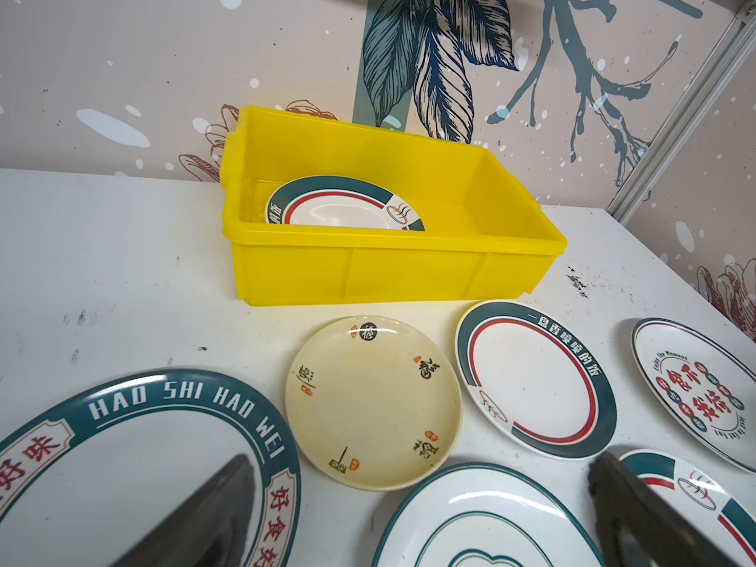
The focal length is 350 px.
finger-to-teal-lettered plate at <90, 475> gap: 24 cm
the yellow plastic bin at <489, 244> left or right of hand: right
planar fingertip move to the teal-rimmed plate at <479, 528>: right by 4 cm / down by 18 cm
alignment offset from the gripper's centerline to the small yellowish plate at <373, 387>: left by 4 cm / down by 14 cm
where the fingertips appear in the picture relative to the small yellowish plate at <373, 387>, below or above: below
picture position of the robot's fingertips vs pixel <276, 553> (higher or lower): higher
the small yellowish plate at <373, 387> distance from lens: 31 cm
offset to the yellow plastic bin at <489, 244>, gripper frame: right by 8 cm / down by 5 cm / forward by 28 cm
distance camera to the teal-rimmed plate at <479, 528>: 25 cm
